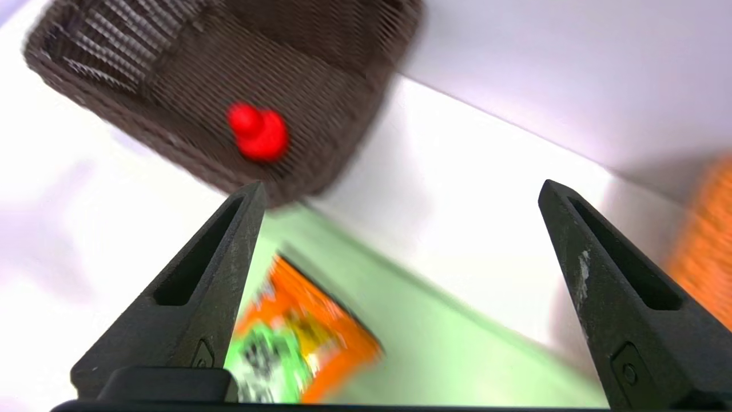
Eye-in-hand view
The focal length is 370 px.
1. What gripper opening do I need for the red rubber duck at (258, 125)? (in m)
Measured across, the red rubber duck at (258, 125) comes to 0.051 m.
2. What's the z-distance of the red rubber duck at (258, 125) from the camera? (in m)
The range from the camera to the red rubber duck at (258, 125) is 0.316 m.
